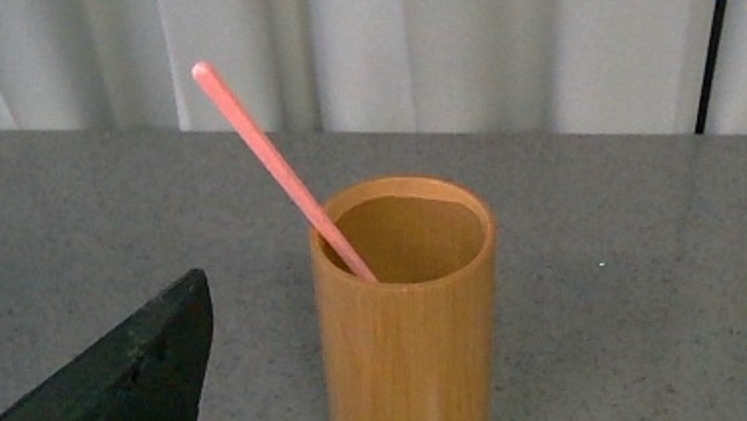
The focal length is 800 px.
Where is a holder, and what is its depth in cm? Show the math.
Location: (405, 332)
Edge pixels: (321, 334), (493, 334)
Apparent span = 493 - 321 = 172 px
Real span ≈ 7.5 cm
Depth = focal length · real span / apparent span = 800 · 7.5 / 172 = 34.9 cm
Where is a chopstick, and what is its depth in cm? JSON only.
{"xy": [277, 166], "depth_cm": 32.1}
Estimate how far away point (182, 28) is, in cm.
61.7
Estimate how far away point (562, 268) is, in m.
0.51
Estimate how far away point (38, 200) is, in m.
0.59
